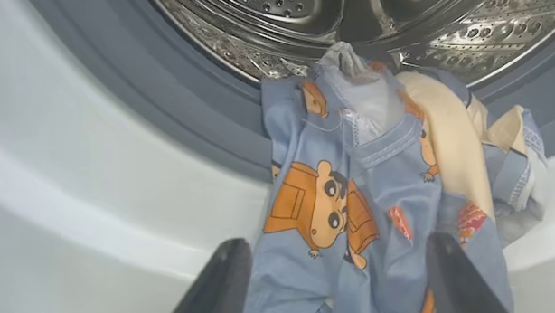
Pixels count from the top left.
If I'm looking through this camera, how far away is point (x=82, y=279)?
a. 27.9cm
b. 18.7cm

a.

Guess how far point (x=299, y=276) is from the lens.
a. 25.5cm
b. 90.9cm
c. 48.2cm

a.

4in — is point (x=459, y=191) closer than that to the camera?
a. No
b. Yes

a.

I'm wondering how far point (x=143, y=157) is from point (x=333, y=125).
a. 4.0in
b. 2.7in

a.

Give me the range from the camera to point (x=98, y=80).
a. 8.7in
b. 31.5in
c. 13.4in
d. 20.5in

a.

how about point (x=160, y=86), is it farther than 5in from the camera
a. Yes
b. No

a.

